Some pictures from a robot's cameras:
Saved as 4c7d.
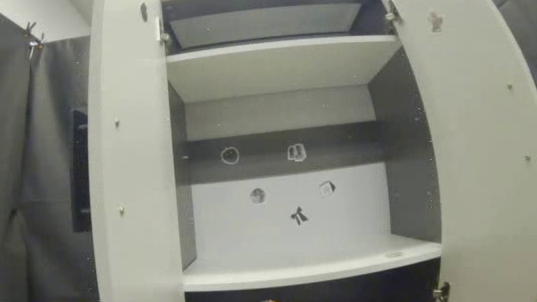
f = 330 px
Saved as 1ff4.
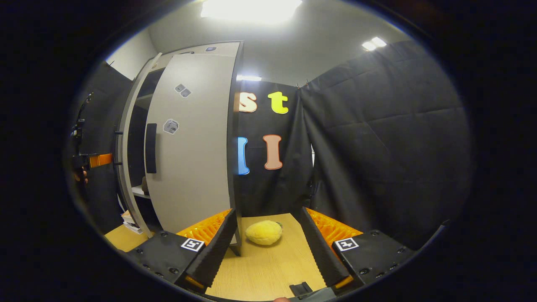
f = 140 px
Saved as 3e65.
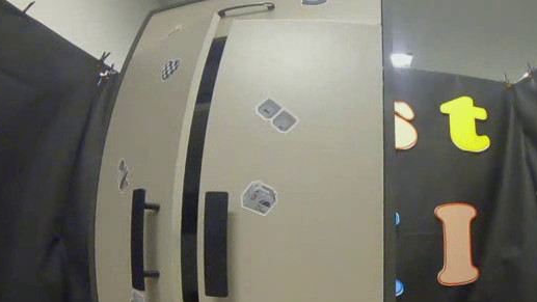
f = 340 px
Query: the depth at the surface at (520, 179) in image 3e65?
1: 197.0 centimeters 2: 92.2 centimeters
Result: 2: 92.2 centimeters
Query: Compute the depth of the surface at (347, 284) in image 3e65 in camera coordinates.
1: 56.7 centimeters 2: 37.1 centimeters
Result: 2: 37.1 centimeters
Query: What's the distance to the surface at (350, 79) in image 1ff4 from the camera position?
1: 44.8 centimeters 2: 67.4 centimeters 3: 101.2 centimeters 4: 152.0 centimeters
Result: 2: 67.4 centimeters
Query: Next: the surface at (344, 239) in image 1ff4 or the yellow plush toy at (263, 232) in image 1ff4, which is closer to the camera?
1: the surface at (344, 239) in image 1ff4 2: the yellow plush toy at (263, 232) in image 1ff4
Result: 1: the surface at (344, 239) in image 1ff4
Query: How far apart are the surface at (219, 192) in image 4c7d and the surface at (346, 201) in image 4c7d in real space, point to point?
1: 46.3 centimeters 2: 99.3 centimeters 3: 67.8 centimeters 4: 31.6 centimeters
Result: 4: 31.6 centimeters
